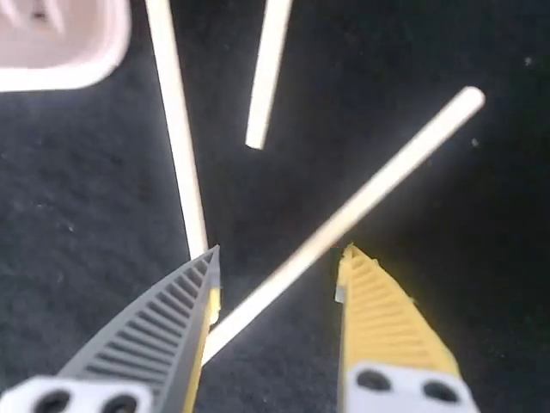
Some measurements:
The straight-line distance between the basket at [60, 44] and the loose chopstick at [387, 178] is 10.9 cm.
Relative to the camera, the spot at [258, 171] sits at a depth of 12.5 cm.
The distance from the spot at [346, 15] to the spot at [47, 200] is 11.3 cm.
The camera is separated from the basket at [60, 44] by 12.1 cm.
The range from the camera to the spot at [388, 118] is 11.7 cm.
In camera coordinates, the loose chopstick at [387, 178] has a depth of 12.1 cm.
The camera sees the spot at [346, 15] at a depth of 11.2 cm.
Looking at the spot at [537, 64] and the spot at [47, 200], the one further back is the spot at [47, 200].
